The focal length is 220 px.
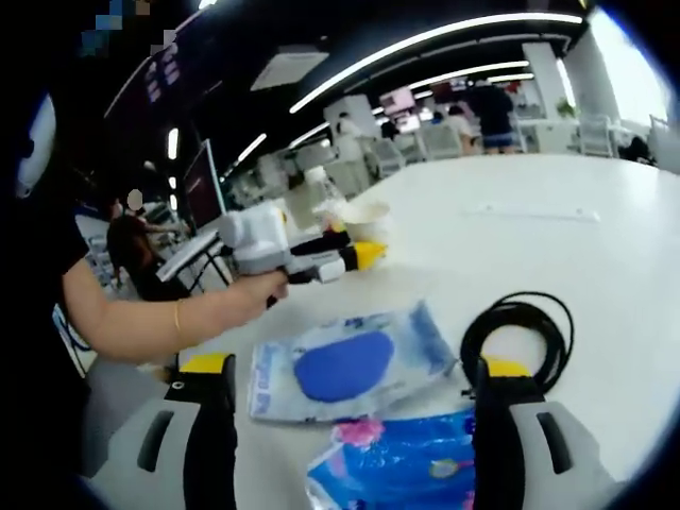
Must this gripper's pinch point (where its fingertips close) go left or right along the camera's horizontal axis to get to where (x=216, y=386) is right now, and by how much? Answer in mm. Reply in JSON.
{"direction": "left", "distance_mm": 65}

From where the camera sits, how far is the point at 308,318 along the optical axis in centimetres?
31.3

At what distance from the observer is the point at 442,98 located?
7.625ft

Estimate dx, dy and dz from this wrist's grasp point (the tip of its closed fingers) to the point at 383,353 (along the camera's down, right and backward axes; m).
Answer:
(0.035, 0.020, -0.074)

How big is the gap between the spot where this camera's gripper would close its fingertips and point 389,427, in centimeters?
7.9

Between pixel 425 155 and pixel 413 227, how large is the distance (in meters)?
2.71

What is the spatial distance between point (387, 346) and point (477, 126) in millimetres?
2807

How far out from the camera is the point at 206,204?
1.908 feet

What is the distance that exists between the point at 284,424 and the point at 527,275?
1.036 ft

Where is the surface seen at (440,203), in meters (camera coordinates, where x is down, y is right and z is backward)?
(-0.132, 0.213, -0.496)

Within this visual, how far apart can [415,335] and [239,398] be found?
0.731 ft

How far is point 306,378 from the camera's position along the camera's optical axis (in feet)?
0.67

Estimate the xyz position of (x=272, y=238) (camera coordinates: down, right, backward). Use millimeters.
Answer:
(-22, -84, -231)

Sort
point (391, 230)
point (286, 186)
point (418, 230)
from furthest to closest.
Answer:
point (286, 186) → point (418, 230) → point (391, 230)

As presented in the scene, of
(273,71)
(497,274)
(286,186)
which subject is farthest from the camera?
(286,186)

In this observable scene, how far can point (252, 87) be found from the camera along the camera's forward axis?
7.636 feet

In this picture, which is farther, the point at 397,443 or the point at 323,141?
the point at 323,141

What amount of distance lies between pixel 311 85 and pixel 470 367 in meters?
4.76

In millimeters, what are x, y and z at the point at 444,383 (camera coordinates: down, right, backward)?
(105, 80, -158)

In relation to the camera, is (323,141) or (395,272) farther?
(323,141)

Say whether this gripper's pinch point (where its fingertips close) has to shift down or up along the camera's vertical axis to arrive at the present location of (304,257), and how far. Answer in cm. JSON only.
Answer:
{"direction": "up", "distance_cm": 5.7}

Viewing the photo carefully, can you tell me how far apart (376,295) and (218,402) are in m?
0.25

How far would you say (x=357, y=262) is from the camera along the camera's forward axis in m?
0.27

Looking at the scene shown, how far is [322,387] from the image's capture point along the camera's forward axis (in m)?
0.19

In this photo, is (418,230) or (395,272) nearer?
(395,272)

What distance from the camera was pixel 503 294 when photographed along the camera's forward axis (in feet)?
0.68

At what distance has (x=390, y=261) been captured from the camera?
1.186 ft
